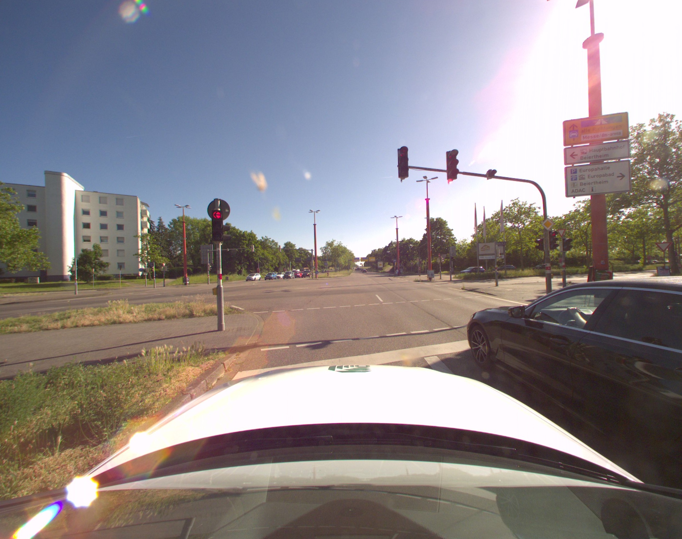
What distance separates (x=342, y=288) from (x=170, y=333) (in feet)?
49.8

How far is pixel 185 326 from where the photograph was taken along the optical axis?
298 inches

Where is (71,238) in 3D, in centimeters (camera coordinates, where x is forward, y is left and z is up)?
(4990, 5371, 577)

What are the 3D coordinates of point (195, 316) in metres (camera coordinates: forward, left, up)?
(9.27, 5.45, -1.73)

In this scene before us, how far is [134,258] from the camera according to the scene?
5656 centimetres

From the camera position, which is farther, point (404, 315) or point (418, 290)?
point (418, 290)

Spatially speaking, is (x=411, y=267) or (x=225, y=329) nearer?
(x=225, y=329)

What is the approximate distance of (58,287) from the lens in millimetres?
40723

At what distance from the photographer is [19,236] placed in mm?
34606

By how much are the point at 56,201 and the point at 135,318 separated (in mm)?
62498

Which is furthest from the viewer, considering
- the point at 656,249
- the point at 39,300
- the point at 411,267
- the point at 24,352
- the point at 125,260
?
the point at 411,267

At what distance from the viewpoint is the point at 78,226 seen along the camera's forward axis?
5215 centimetres

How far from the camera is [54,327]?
7940 mm

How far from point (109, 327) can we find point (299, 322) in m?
5.76

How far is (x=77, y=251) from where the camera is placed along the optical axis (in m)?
52.0

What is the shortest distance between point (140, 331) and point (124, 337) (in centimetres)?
55

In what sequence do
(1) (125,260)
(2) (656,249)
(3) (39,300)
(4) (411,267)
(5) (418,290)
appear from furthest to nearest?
(4) (411,267), (1) (125,260), (3) (39,300), (2) (656,249), (5) (418,290)

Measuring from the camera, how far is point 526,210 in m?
34.7

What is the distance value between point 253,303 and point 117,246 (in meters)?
62.0

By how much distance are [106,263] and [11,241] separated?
1997 cm

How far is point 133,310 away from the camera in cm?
976

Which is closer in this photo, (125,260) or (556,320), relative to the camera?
(556,320)

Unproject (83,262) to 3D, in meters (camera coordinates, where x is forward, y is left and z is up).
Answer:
(43.04, 44.29, 0.91)
